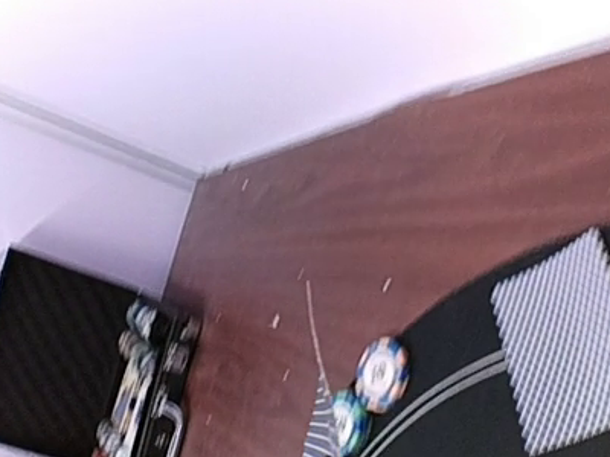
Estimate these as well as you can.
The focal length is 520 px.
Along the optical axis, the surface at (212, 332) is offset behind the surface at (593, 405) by 359 millimeters.
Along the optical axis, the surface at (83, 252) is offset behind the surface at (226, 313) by 212 millimeters.
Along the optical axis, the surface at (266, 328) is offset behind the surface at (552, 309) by 232 millimeters.
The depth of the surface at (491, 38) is 276 millimeters.
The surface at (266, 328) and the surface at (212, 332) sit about 116 millimeters from each other.
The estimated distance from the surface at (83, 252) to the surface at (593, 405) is 719 millimeters.
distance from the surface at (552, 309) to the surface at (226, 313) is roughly 370 millimeters
